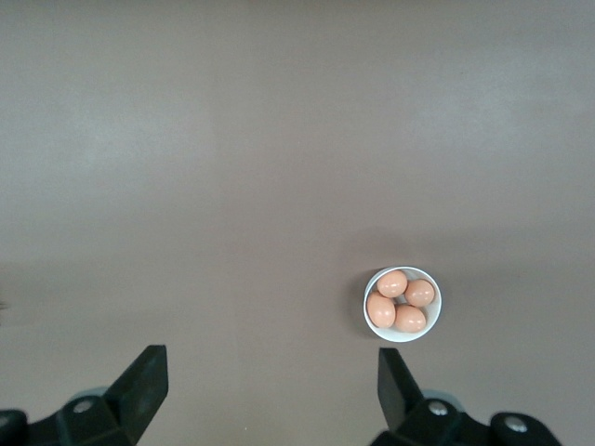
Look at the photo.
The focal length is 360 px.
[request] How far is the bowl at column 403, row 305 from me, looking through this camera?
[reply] 21.7 in
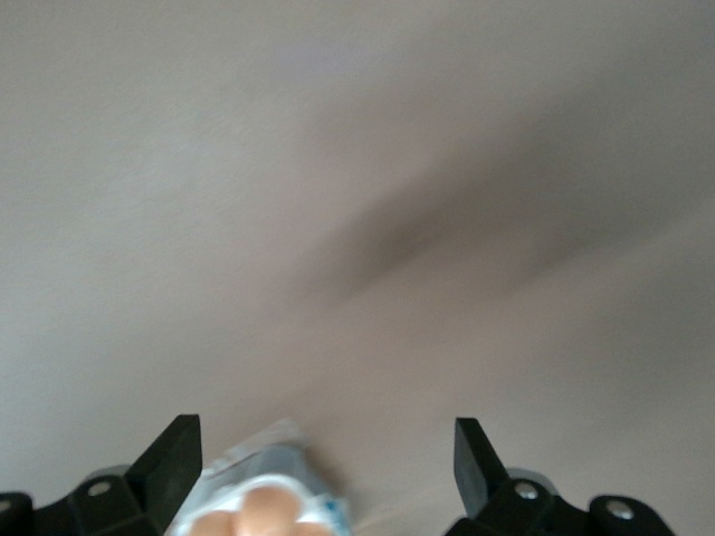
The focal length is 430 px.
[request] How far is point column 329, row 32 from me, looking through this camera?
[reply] 8.9 in
